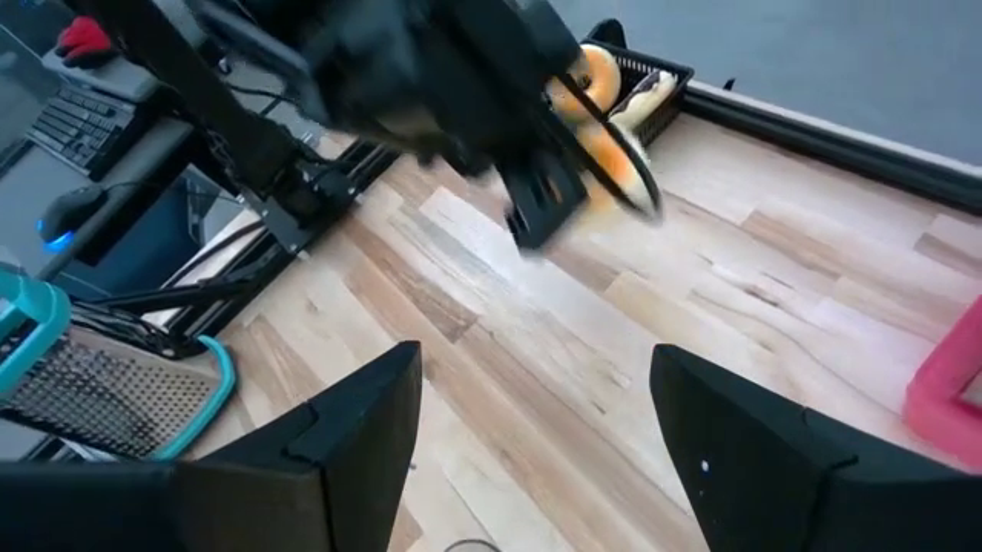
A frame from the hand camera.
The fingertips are 12.9 inches off the table.
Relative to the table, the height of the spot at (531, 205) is 8.0 inches.
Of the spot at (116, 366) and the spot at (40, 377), the spot at (40, 377) is higher.
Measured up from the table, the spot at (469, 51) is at 12.3 inches.
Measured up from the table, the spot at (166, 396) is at 2.3 inches.
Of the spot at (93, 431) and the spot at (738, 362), the spot at (93, 431) is higher.
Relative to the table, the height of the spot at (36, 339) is 7.9 inches.
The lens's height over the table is 16.9 inches.
